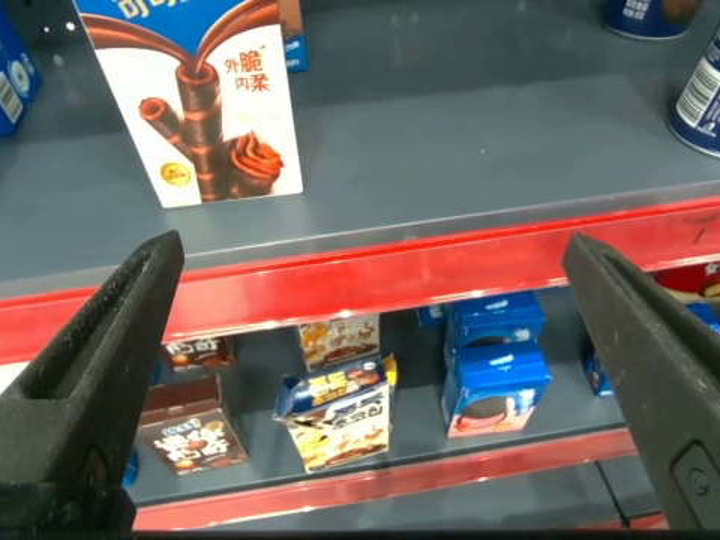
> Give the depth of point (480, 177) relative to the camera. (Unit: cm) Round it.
It's about 27 cm away.
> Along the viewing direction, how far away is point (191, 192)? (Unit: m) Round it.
The camera is 0.26 m from point (191, 192).
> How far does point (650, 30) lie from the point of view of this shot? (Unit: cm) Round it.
Approximately 36 cm.
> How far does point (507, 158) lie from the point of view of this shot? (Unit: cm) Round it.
28 cm or so.
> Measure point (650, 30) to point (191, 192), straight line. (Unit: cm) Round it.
roughly 34 cm
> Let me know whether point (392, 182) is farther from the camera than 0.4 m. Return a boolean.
false
